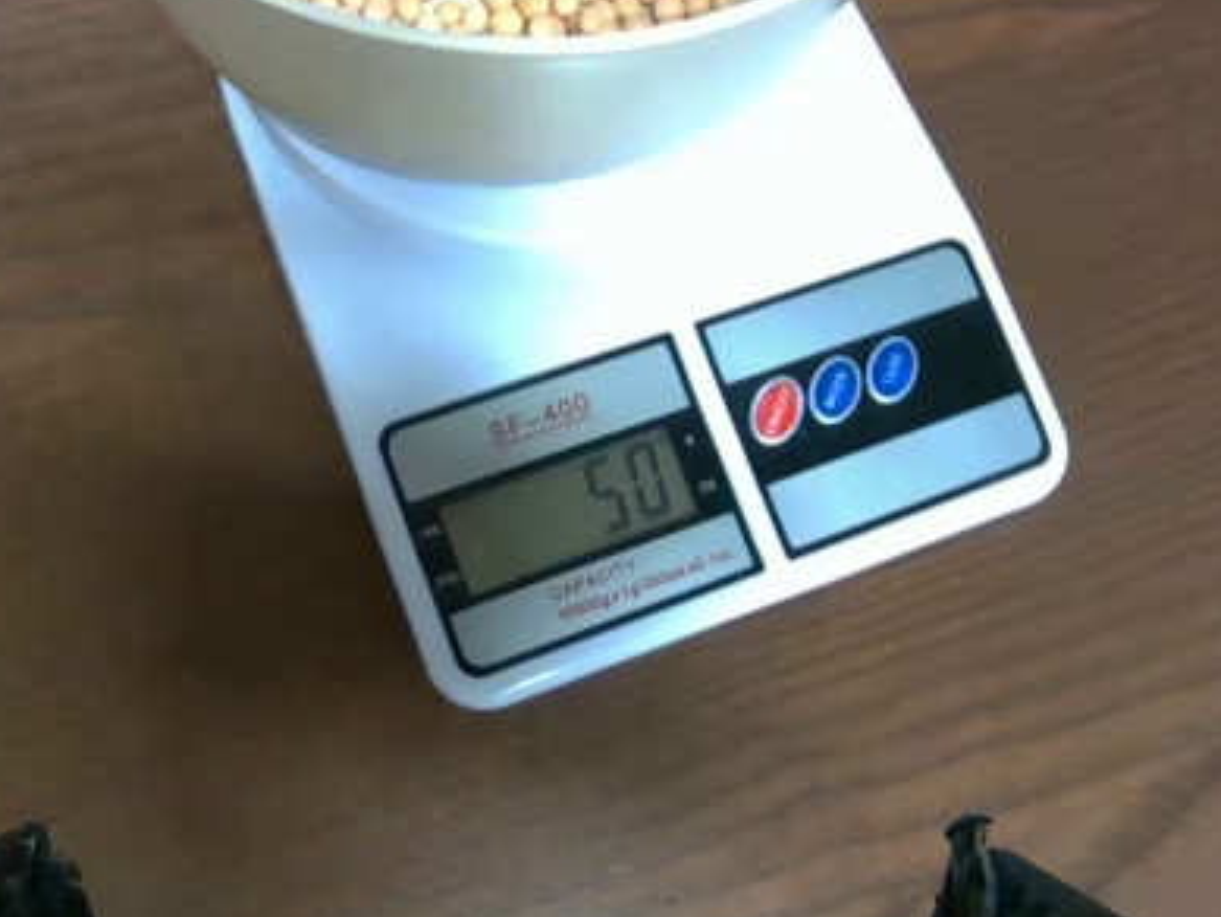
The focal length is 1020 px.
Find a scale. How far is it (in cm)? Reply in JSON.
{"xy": [679, 372], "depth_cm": 22.1}
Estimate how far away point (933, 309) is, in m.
0.229
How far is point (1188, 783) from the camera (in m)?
0.225
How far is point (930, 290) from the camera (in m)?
0.229
